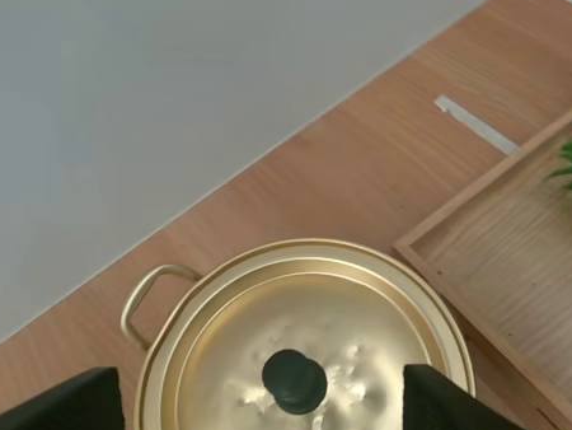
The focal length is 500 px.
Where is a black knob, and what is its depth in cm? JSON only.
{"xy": [295, 379], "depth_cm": 22.1}
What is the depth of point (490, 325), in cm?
29.2
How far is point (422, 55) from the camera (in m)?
0.44
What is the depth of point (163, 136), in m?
0.34
